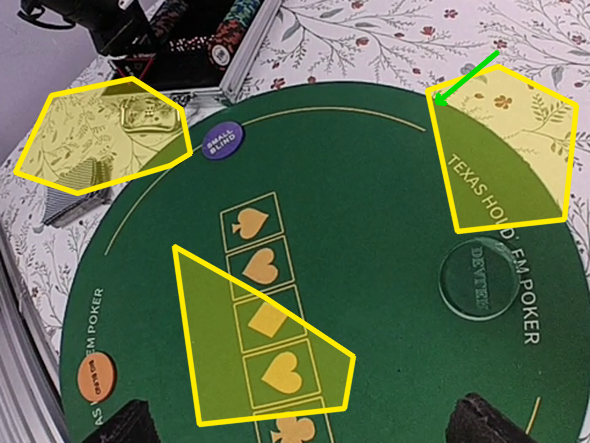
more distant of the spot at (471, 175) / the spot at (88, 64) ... the spot at (88, 64)
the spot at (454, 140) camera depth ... 33 cm
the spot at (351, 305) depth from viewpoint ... 30 cm
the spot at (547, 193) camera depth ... 28 cm
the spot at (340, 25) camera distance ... 45 cm
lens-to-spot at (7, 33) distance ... 54 cm
